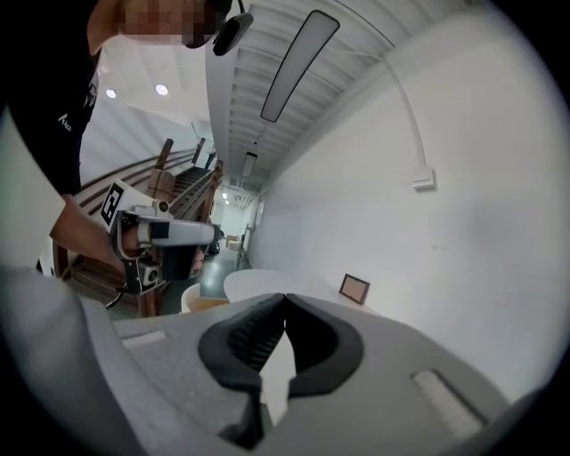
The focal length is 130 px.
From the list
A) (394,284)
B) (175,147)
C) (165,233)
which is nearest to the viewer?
(165,233)

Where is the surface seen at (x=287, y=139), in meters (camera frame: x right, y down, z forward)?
(0.028, -1.593, 2.188)

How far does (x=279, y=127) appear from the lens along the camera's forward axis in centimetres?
191.3

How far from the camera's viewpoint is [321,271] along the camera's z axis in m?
0.936

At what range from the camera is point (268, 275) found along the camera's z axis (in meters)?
0.818

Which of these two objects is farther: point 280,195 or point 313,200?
point 280,195

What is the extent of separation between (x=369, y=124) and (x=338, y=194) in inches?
22.41

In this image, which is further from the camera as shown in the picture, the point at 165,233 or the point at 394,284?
the point at 394,284

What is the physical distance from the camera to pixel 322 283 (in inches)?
33.85

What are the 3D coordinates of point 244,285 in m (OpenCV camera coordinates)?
(-0.198, 0.281, 0.602)

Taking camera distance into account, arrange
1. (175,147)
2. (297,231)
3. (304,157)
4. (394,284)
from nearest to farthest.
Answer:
(394,284) < (297,231) < (304,157) < (175,147)

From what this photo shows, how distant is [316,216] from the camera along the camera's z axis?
3.758 ft

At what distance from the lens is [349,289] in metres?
0.654

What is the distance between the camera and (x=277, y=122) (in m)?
1.801

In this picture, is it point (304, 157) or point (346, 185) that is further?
point (304, 157)

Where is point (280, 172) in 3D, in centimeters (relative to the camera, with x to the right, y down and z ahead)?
(-11.8, -116.1, 272.9)

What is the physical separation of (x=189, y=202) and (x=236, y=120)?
1550mm

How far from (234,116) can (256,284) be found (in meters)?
2.440

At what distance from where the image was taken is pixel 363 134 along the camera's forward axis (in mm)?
768

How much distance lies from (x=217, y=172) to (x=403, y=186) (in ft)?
11.428

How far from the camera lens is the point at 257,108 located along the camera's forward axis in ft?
5.082

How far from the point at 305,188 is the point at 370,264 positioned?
108.0cm

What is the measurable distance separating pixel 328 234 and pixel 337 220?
131mm
